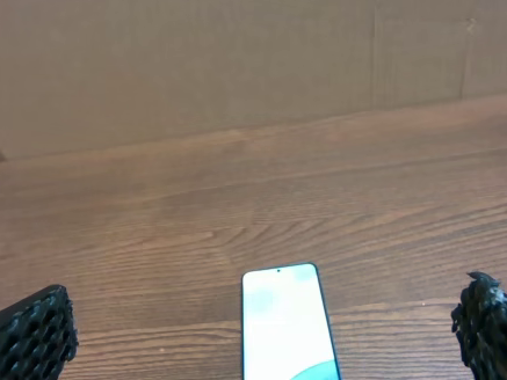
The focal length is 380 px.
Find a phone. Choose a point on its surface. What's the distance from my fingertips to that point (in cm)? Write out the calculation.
Where the fingertips would meet: pixel (251, 305), depth ≈ 9.5 cm
Phone: pixel (289, 352), depth ≈ 30.0 cm
Ahead = object depth − fingertip depth = 30.0 − 9.5 = 20.5 cm
Right of the fingertips ≈ 2.8 cm
Down from the fingertips ≈ 11.1 cm
Straight-line distance = √(ahead² + right² + down²) = √(20.5² + 2.8² + 11.1²) = 23.5 cm
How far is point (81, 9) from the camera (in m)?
0.554
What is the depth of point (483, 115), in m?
0.565
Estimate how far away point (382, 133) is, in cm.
56.5
